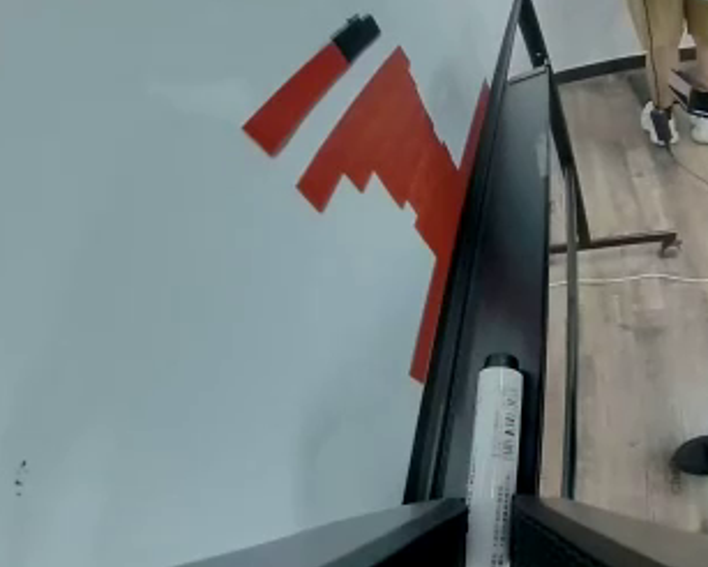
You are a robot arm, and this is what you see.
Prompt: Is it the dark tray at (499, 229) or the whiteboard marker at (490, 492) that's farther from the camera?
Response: The dark tray

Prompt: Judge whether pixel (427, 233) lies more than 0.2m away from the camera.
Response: No

